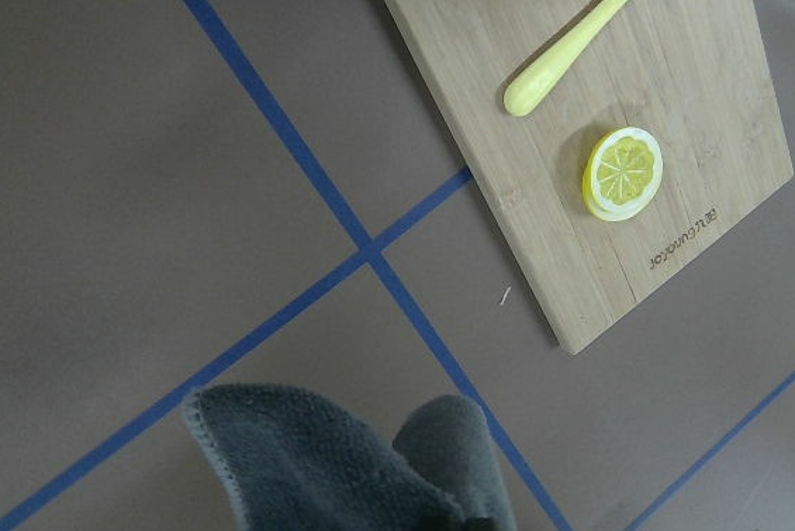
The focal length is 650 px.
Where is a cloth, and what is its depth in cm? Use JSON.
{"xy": [303, 468], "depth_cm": 17.9}
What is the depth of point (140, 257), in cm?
35.2
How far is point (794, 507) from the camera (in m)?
0.701
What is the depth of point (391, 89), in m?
0.385
